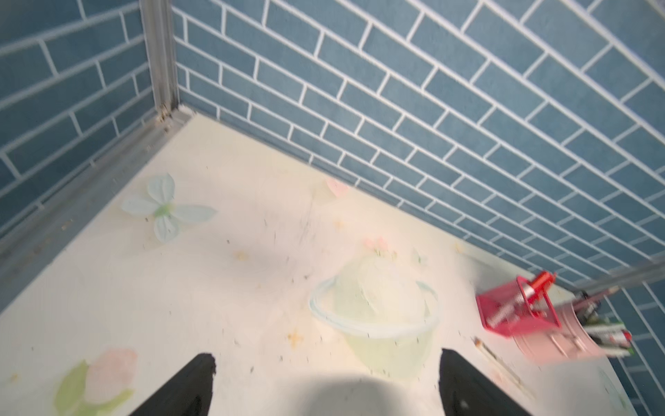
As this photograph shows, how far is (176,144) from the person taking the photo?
417mm

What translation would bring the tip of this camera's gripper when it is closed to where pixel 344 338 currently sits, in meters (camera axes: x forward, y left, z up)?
(0.253, -0.029, -0.112)

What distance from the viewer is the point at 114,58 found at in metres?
0.355

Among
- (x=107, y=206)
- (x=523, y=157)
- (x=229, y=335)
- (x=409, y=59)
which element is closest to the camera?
(x=229, y=335)

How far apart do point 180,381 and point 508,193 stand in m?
0.653

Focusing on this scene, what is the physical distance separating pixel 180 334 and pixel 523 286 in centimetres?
57.5

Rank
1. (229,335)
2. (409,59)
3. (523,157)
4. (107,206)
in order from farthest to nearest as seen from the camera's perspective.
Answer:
1. (523,157)
2. (409,59)
3. (107,206)
4. (229,335)

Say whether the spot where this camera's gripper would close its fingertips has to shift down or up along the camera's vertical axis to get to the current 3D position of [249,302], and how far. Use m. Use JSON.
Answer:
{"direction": "down", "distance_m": 0.055}

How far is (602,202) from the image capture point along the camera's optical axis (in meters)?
0.507

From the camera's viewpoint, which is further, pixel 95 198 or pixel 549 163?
pixel 549 163

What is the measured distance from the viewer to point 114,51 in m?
0.349

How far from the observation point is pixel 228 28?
0.394 m

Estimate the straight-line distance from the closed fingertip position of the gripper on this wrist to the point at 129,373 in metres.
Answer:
0.268

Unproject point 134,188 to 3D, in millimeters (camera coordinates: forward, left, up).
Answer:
(345, 282, 46)

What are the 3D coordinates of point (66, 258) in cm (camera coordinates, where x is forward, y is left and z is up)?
(27.2, 30.2, -3.9)

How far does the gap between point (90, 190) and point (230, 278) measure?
24.3cm

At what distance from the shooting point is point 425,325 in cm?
41.9

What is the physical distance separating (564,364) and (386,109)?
0.652 metres

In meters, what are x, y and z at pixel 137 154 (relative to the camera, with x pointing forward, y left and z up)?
(0.390, 0.314, 0.106)

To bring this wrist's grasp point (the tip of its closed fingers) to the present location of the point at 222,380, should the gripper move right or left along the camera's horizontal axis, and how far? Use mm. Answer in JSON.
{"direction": "left", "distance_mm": 117}

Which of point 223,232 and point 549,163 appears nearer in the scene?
point 223,232

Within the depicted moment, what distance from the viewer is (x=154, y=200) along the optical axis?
0.348 metres

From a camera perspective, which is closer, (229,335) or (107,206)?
(229,335)

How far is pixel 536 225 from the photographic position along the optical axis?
1.893ft

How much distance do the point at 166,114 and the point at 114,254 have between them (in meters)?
0.301

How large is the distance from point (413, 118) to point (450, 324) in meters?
0.373

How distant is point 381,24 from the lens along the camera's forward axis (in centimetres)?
35.3
